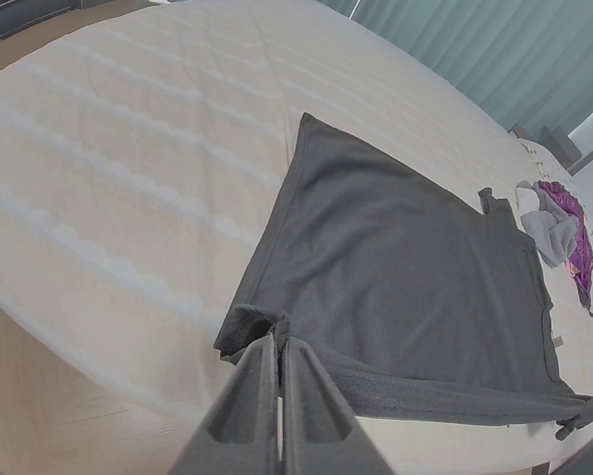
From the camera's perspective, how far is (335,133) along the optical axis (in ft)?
1.104

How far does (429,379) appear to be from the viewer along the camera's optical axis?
0.222 m

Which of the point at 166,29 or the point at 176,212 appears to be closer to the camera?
the point at 176,212

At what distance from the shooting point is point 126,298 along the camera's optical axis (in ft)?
0.535

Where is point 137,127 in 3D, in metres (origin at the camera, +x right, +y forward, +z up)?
(-0.171, 0.229, 0.115)

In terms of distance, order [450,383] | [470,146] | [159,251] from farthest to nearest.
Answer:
[470,146] → [450,383] → [159,251]

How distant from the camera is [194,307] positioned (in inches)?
7.15

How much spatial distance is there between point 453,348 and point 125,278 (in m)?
0.327

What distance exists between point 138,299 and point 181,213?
0.264ft

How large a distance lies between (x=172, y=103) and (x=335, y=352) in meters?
0.320

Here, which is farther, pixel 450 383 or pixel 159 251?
pixel 450 383

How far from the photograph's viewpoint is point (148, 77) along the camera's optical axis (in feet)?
0.888

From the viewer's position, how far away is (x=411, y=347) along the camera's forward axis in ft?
0.762

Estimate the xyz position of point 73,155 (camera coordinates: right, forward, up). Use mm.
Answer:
(-214, 184, 74)

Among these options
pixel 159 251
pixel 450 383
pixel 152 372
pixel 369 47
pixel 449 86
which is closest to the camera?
pixel 152 372

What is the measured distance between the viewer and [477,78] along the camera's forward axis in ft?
3.883

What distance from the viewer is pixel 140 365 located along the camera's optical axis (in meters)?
0.153

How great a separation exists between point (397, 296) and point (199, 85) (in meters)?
0.360

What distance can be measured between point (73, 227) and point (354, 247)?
0.257m

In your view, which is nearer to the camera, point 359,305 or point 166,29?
point 359,305

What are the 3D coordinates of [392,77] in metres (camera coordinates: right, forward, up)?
(0.289, 0.638, 0.459)

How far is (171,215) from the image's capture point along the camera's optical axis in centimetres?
20.3

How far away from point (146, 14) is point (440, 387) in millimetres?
742
